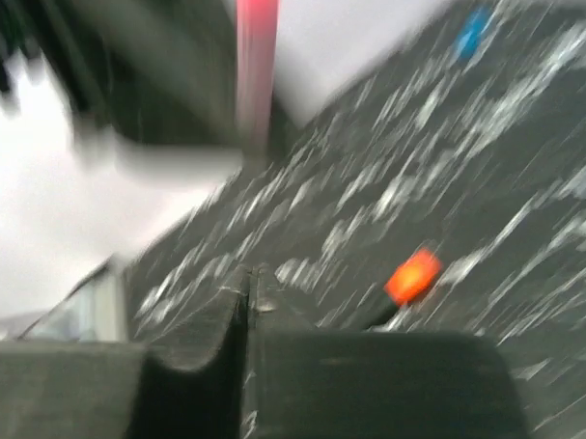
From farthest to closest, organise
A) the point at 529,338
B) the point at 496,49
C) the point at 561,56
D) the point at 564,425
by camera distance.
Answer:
the point at 496,49 → the point at 561,56 → the point at 529,338 → the point at 564,425

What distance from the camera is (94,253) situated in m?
0.680

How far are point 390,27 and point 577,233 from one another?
0.486m

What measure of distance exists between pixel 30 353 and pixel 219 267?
51.6 cm

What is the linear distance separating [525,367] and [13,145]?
2.089ft

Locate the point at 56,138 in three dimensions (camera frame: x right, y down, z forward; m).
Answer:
(-0.332, -0.114, 0.569)

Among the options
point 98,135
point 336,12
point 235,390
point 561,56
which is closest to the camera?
point 235,390

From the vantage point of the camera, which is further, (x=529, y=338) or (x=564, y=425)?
(x=529, y=338)

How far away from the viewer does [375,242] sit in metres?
0.434

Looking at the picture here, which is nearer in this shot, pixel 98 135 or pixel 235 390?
pixel 235 390

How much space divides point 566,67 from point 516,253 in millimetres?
236

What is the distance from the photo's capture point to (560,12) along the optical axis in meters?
0.510

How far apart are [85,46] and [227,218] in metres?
0.456

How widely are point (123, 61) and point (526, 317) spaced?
0.317 metres

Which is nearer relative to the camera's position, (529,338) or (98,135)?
(98,135)

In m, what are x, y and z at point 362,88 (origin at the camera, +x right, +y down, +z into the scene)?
(0.102, -0.196, 0.631)

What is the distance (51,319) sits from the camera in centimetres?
68.9

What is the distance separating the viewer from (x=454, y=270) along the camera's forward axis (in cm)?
37.0

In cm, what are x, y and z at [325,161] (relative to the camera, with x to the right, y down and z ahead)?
(4.3, -7.7, 56.6)

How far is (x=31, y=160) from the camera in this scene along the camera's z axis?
57.1 centimetres

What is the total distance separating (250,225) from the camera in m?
0.565

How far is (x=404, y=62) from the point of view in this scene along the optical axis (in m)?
0.615

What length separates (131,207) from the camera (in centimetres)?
66.4
